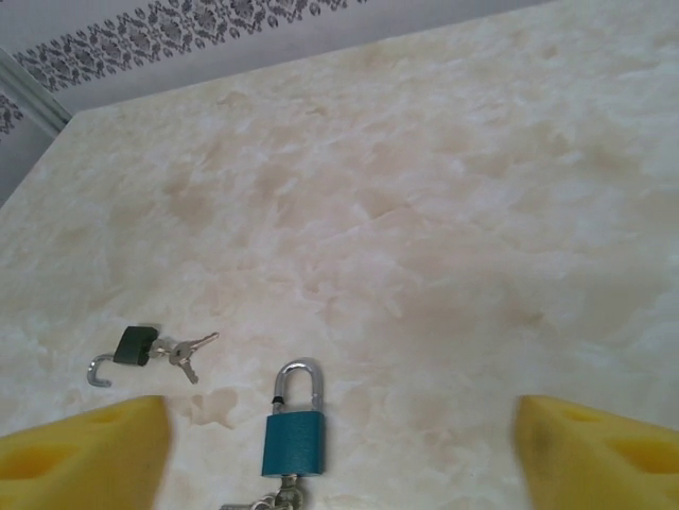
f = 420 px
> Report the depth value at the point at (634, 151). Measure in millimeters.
approx. 284 millimeters
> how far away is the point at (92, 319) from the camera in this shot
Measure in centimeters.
approx. 39.6 centimeters
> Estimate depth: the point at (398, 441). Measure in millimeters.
approx. 237 millimeters
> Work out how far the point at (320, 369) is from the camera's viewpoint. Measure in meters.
approx. 0.280 meters
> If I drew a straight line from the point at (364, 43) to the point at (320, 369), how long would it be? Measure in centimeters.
approx. 41.3 centimeters
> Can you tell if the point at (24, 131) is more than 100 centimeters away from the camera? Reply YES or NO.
NO
